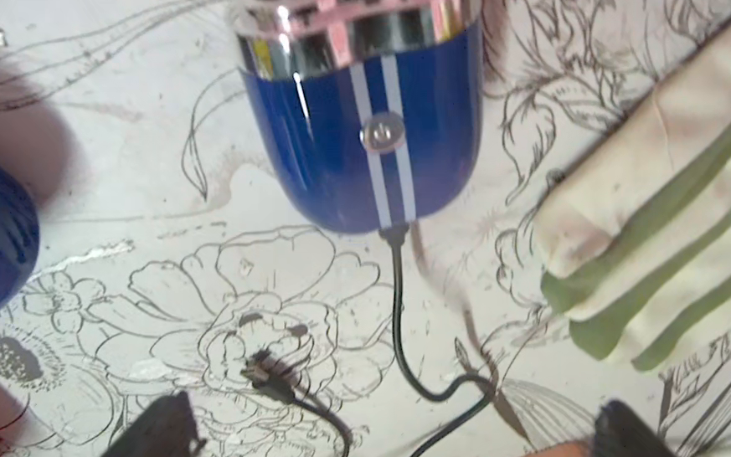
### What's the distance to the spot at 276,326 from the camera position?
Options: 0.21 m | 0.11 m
0.21 m

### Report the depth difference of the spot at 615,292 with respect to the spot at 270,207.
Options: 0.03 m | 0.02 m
0.03 m

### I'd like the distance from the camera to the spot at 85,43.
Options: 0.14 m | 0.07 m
0.14 m

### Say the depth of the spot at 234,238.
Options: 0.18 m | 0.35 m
0.18 m

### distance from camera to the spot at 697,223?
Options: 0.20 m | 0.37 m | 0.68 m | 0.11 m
0.20 m

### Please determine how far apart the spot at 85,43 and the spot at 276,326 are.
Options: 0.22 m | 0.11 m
0.11 m

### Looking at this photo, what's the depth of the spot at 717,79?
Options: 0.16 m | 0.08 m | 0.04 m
0.16 m

